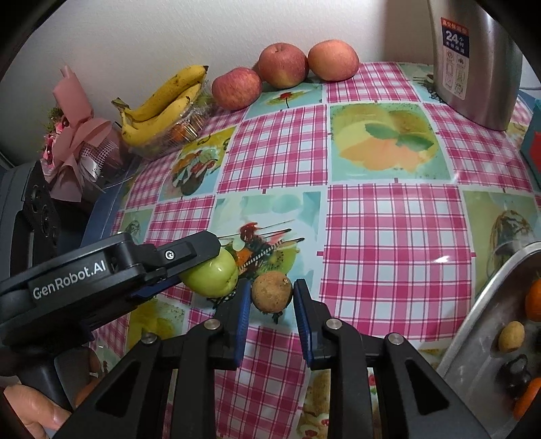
The 3D distance between the spot at 426,317 and the spot at 306,218 comes to 12.5 centimetres.
Seen from the camera, the spot at 306,218 lies at a depth of 17.2 centimetres.
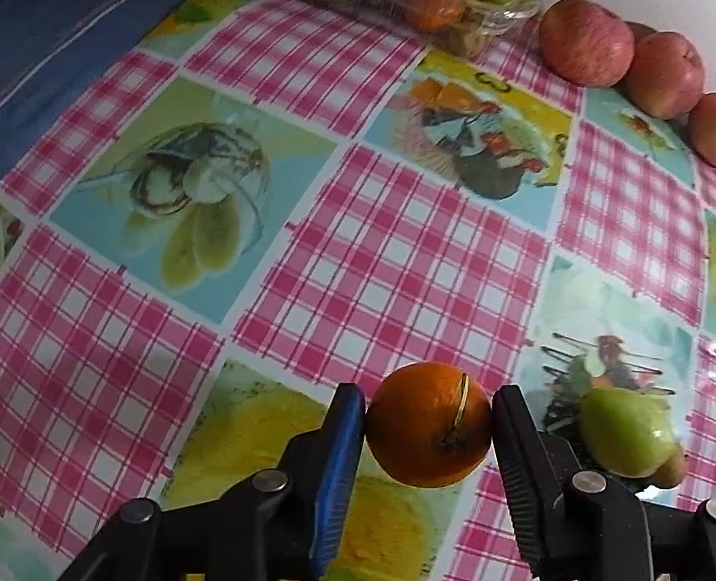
The 3D distance between the spot at 394,428 and the spot at 524,494 comes to 4.2 centimetres.
Seen from the camera, the spot at 632,447 lies at a depth of 16.4 centimetres.
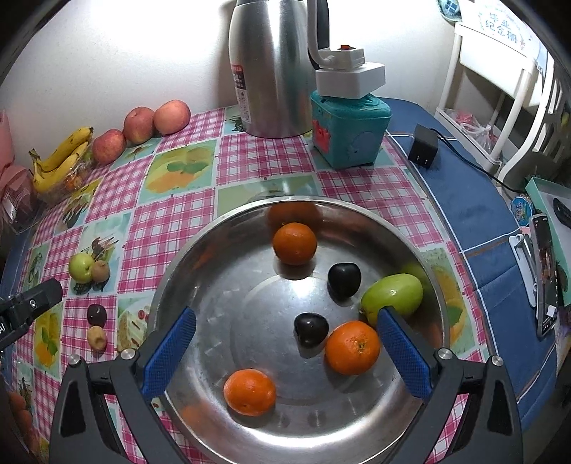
The 3D distance between the spot at 116,291 and the spot at 260,278 comes to 17.0 centimetres.
Seen from the camera, the spot at 260,278 lies at a depth of 19.3 centimetres.
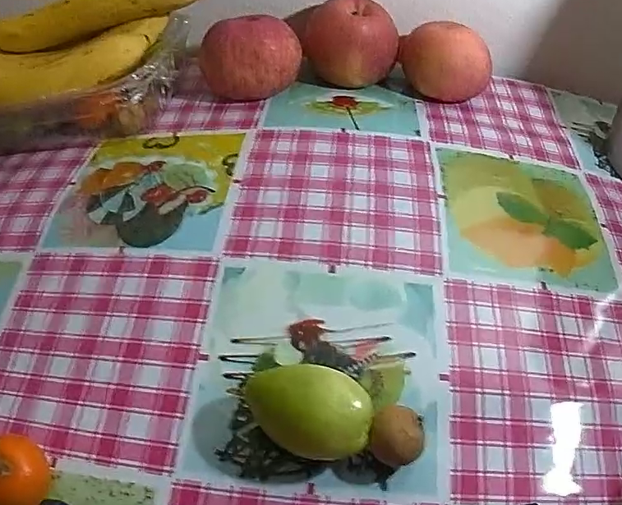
The 3D distance between the spot at 182,360 and the spot at 366,296 comes to 10.1 centimetres.
Seen from the camera, the spot at 182,360 lies at a depth of 24.0 centimetres.
